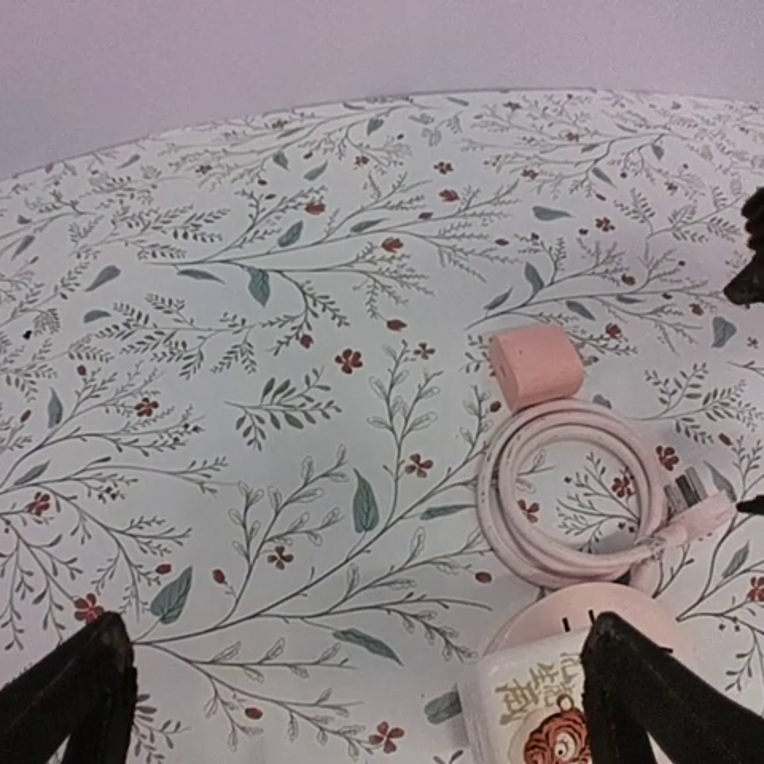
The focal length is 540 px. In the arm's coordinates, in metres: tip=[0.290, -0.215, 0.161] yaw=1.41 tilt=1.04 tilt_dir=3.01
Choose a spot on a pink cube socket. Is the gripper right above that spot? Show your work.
Pink cube socket: pixel (537, 362)
Where the gripper would land: (369, 685)
Gap right in the picture ≈ 0.093 m
Gap up in the picture ≈ 0.160 m
Picture right, in the arm's axes = (cos(yaw), sin(yaw)) = (cos(1.41), sin(1.41)) = (0.160, 0.987)
Picture up, in the arm's axes = (-sin(yaw), cos(yaw)) = (-0.987, 0.160)
Move = gap right × picture right + gap up × picture up = 0.093 × (0.160, 0.987) + 0.160 × (-0.987, 0.160) = (-0.143, 0.117) m
New position = tip + move = (0.290, -0.215) + (-0.143, 0.117) = (0.147, -0.098) m
Length of the move = √((-0.143)² + 0.117²) = 0.185 m
Lined up (within 0.02 m)? 0.185 ≥ 0.02, so no
